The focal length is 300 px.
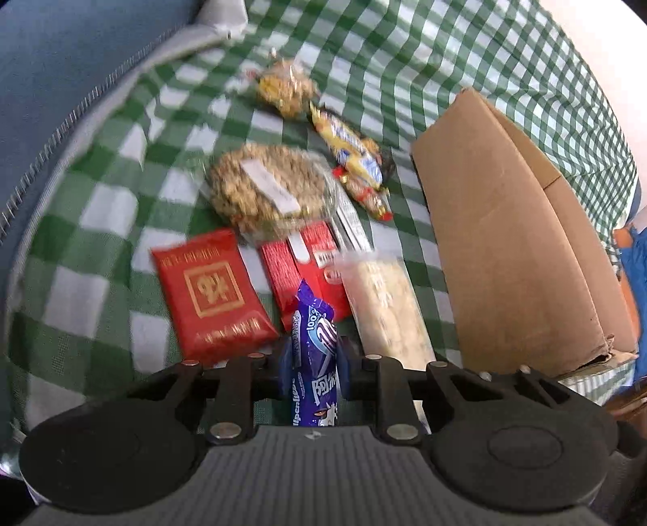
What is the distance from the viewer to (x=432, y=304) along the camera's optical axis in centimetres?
25.9

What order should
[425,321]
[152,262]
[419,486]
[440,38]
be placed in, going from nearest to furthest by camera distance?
[419,486] → [152,262] → [425,321] → [440,38]

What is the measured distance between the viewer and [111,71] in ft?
0.561

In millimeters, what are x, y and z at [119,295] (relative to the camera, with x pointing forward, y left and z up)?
(129, 99, -13)

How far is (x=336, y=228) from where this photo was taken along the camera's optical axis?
237 mm

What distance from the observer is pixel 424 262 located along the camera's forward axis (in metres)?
0.284

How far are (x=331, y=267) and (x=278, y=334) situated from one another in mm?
65

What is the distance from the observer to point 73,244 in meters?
0.124

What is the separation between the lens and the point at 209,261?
0.173 metres

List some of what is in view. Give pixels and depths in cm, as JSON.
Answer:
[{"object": "cardboard box", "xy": [506, 243], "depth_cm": 22.6}, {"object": "checked cloth", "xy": [101, 211], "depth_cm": 14.1}]

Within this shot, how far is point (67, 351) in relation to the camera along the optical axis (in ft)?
0.335

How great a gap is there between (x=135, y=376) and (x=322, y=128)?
264 mm

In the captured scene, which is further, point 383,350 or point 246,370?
point 383,350

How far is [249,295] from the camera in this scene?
0.172m

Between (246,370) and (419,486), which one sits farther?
(246,370)

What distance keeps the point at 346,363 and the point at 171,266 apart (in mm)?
116

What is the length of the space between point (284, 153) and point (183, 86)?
0.164 metres

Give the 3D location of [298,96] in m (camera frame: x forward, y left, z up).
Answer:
(0.271, 0.018, 0.177)
